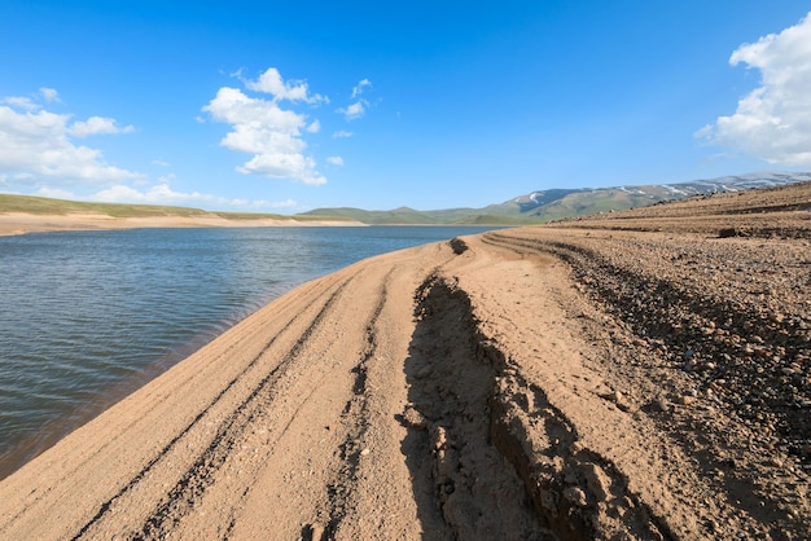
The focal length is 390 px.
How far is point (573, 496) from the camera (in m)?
3.504
